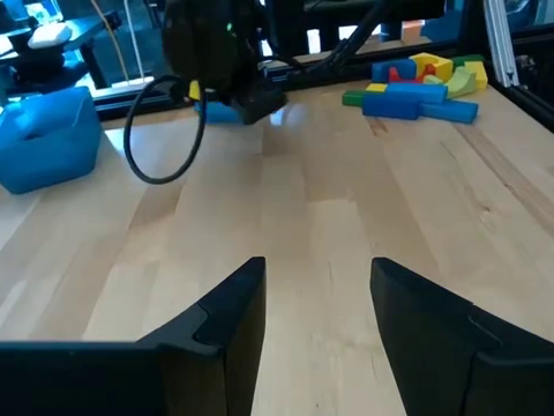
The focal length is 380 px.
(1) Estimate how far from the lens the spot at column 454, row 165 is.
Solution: 38.8 cm
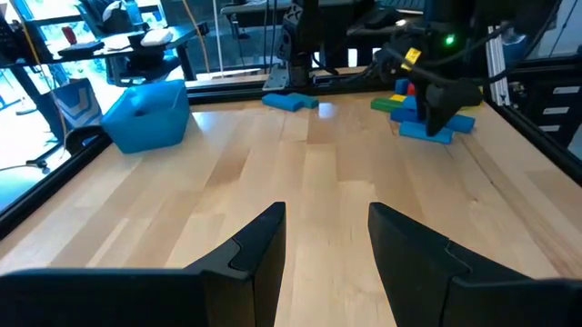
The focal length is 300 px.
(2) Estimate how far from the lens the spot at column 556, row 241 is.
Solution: 28.3 cm
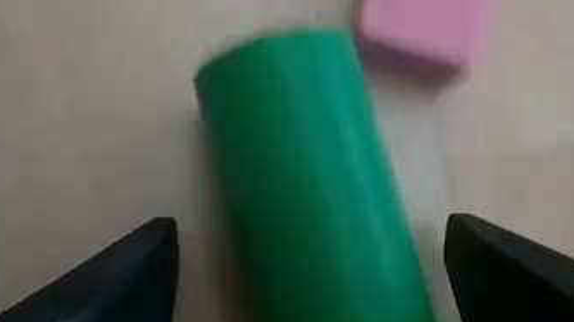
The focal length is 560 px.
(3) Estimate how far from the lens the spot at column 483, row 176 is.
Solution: 12.0 cm
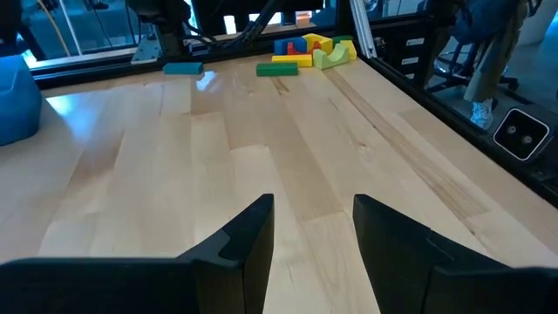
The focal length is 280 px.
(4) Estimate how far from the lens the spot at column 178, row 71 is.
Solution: 53.6 cm
